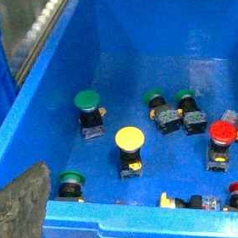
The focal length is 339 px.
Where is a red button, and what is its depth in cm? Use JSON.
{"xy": [222, 133], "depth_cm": 47.5}
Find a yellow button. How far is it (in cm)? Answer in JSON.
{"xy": [130, 139], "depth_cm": 46.9}
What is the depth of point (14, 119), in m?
0.346
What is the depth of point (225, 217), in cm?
27.7
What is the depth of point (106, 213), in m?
0.278
